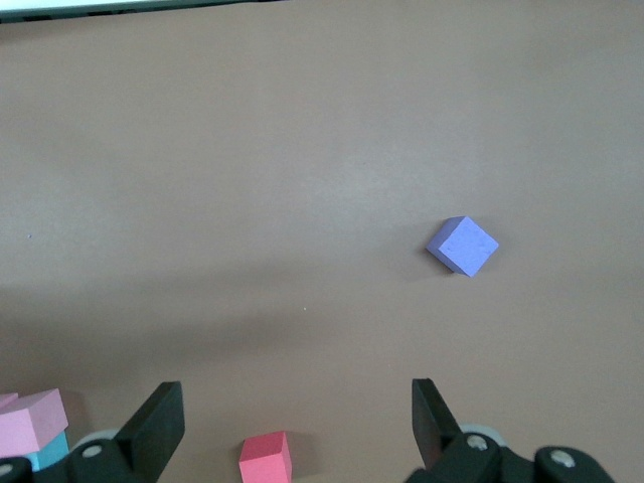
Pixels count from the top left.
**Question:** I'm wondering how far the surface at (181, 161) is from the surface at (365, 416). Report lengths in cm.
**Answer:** Looks like 46.7 cm.

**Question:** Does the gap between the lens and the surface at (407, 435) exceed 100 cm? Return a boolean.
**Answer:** False

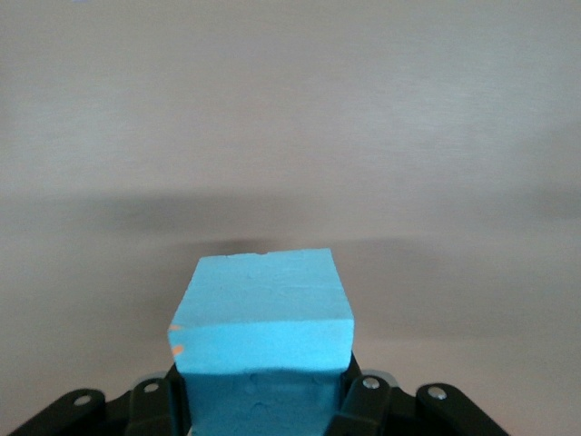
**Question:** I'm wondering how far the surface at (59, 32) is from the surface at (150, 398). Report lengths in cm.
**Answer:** Looks like 26.2 cm.

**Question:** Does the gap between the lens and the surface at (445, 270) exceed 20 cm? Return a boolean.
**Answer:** True

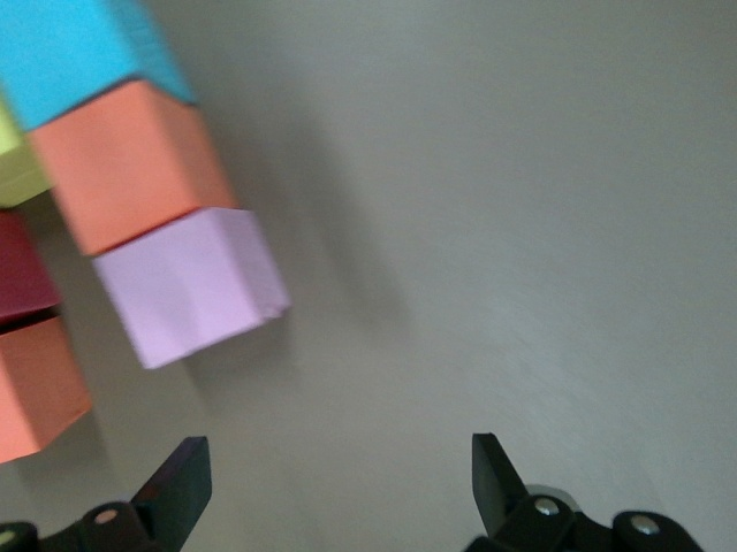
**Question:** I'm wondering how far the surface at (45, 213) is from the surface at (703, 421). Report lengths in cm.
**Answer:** Looks like 41.9 cm.

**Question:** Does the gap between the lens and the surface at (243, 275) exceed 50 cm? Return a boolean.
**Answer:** False

